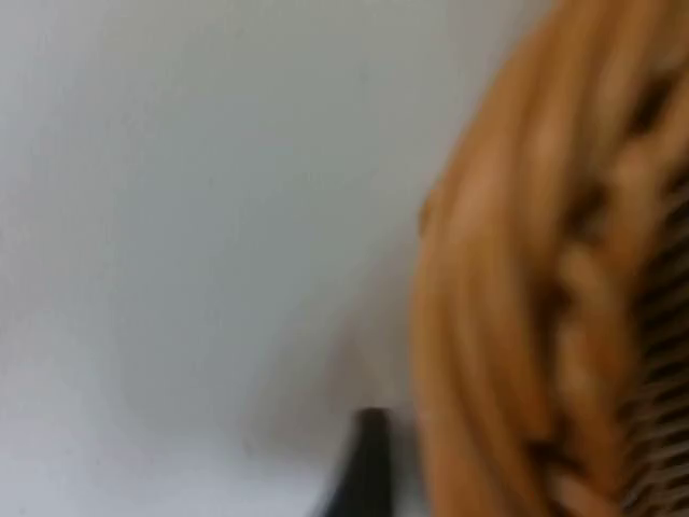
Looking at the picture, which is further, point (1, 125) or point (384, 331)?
point (384, 331)

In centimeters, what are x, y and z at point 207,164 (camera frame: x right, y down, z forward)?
(-2.4, -1.8, 11.1)

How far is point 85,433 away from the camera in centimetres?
11.6

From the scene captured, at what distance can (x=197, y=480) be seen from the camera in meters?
0.124

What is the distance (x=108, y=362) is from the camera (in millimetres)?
114

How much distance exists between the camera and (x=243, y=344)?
122 mm

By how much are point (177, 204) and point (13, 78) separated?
30mm

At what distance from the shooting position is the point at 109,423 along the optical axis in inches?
4.60

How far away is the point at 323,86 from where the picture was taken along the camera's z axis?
11.3 cm

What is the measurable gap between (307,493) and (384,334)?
3.2 centimetres

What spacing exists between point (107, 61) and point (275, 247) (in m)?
0.040

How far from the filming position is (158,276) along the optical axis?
0.112 metres

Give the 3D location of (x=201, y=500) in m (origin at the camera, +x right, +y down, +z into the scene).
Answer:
(-0.028, 0.043, 0.126)

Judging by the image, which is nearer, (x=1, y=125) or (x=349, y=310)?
(x=1, y=125)

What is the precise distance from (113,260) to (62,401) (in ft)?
0.087

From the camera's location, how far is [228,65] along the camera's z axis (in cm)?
10.8

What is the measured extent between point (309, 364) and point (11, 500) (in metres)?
0.057

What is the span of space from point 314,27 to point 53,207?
5.1cm

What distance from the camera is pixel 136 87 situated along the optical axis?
0.338 ft

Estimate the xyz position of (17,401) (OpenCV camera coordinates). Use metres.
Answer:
(-0.055, 0.022, 0.112)
